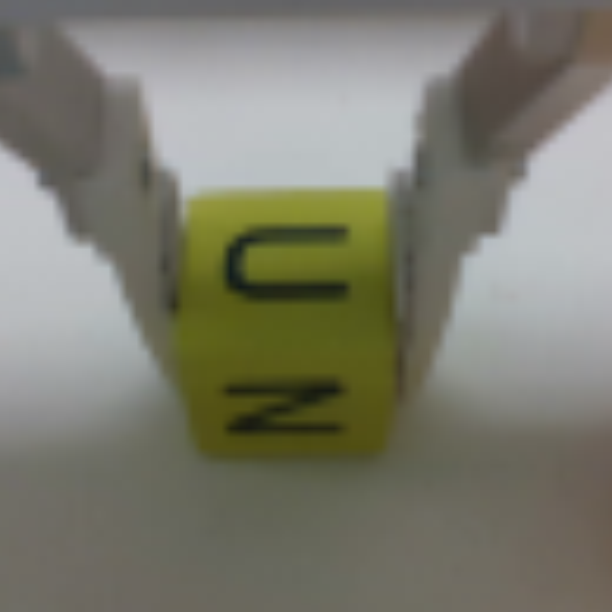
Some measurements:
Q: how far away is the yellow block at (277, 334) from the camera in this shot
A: 16.2 centimetres.
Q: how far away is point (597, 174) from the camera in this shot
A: 21.6 centimetres.
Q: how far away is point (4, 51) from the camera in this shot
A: 12.0 centimetres.
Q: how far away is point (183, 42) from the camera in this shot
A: 24.9 centimetres.
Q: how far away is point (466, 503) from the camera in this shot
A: 16.8 centimetres.
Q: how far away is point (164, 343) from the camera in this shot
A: 17.9 centimetres.
